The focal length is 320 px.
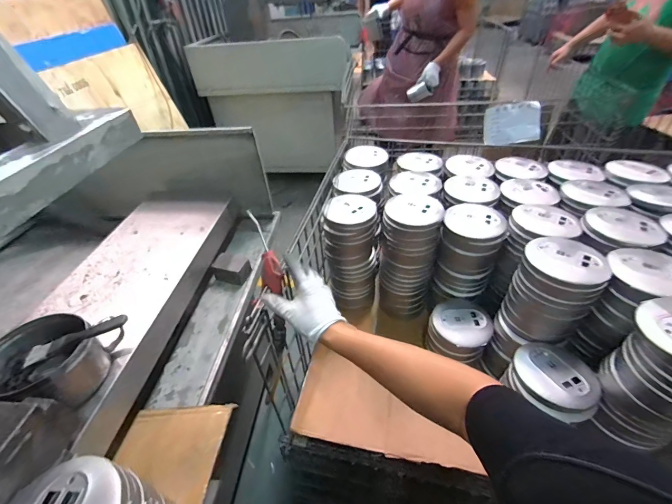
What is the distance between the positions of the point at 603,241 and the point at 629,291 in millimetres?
134

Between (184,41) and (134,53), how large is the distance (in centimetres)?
58.2

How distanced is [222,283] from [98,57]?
1.411 metres

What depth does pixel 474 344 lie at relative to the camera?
0.709 m

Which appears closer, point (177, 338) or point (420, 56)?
point (177, 338)

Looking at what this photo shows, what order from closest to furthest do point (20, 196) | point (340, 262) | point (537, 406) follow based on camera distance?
point (20, 196)
point (537, 406)
point (340, 262)

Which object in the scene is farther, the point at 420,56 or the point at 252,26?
the point at 252,26

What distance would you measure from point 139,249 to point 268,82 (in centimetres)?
165.4

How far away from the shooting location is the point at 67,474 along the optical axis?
34.0cm

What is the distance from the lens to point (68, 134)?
0.351 metres

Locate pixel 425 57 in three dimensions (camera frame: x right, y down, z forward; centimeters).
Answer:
(47.0, -102.3, 168.5)

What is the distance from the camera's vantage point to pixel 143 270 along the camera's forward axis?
679 millimetres

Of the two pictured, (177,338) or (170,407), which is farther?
(177,338)

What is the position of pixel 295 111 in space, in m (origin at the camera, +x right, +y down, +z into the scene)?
(-0.271, -0.942, 2.147)

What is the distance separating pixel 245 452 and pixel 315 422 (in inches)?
20.88

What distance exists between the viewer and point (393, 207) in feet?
2.510

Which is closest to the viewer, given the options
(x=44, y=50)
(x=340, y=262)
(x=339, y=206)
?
(x=339, y=206)

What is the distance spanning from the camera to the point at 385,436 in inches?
27.49

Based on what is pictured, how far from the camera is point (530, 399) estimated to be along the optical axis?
561 mm

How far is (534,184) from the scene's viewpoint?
0.801 metres

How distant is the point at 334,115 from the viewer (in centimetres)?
210.7

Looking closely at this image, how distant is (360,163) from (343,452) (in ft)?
2.573

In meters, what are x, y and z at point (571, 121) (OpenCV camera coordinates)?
(1.078, -0.598, 1.466)
